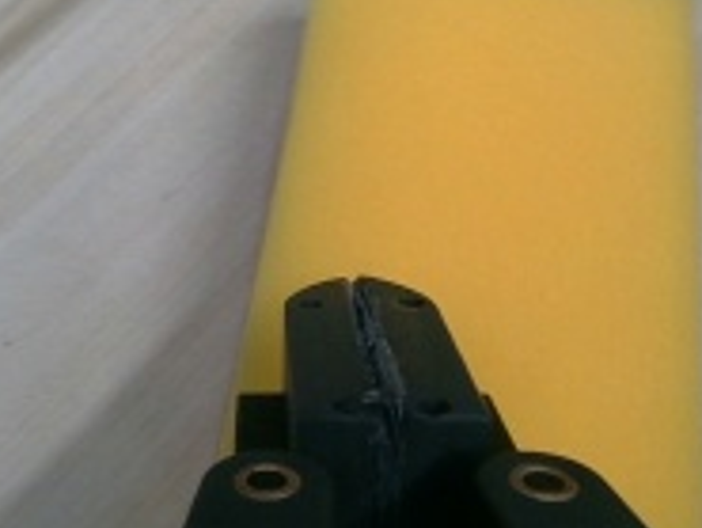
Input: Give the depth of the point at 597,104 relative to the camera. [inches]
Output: 5.7 inches
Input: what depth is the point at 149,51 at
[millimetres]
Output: 166 millimetres
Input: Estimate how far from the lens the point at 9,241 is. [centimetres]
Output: 14.3 centimetres
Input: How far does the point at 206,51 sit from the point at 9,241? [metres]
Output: 0.057 metres
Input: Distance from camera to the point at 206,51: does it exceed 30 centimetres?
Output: No
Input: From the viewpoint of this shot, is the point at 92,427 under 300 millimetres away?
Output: Yes
